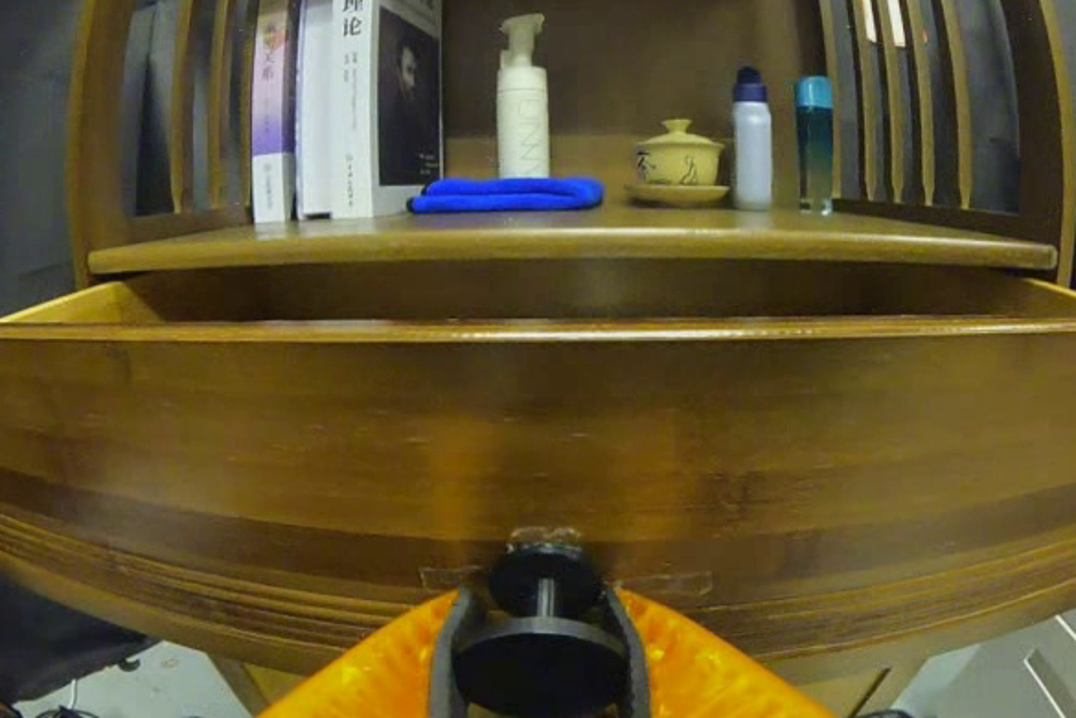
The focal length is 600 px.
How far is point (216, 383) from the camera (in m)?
0.129
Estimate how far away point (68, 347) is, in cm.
12.9
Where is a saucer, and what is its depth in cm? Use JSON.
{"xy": [679, 196], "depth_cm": 45.2}
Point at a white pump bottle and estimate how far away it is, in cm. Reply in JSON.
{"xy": [519, 100], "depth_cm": 45.7}
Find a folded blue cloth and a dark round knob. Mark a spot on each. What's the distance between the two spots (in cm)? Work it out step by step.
Folded blue cloth: at (506, 196), depth ~ 43.1 cm
Dark round knob: at (541, 660), depth ~ 9.8 cm
Gap across the image ~ 19.4 cm
Depth gap = 43.1 - 9.8 = 33.3 cm
Distance = sqrt(gap across the image**2 + depth gap**2) = sqrt(19.4**2 + 33.3**2) = 38.5 cm
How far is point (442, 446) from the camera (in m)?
0.131
